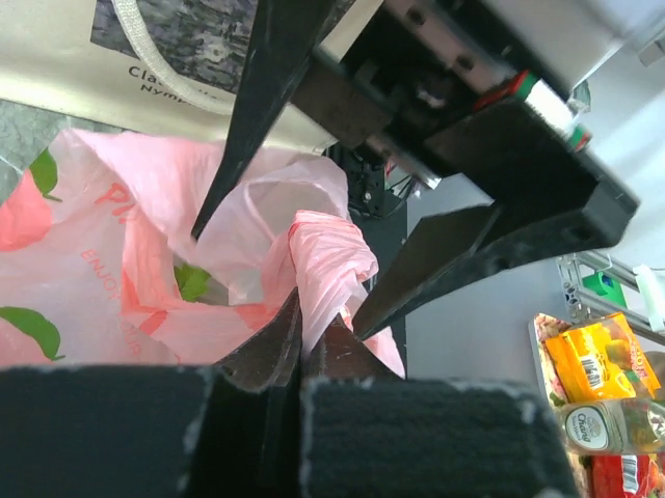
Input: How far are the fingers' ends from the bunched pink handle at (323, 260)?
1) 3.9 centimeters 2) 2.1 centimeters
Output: 1) 3.9 centimeters
